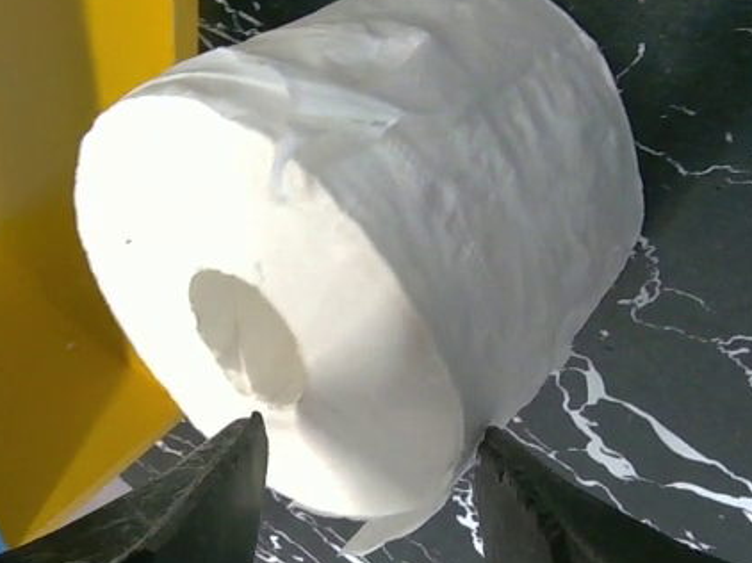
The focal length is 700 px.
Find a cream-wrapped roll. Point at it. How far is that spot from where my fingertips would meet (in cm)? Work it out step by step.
Where the fingertips would meet: at (366, 437), depth ≈ 14.9 cm
Cream-wrapped roll: at (359, 220), depth ≈ 11.5 cm
Ahead = object depth - fingertip depth = 11.5 - 14.9 = -3.4 cm
Right of the fingertips ≈ -0.1 cm
Down from the fingertips ≈ -4.0 cm
Straight-line distance = √(ahead² + right² + down²) = √((-3.4)² + (-0.1)² + (-4.0)²) = 5.3 cm
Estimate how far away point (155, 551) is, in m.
0.08
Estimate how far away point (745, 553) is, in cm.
24.4
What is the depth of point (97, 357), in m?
0.42
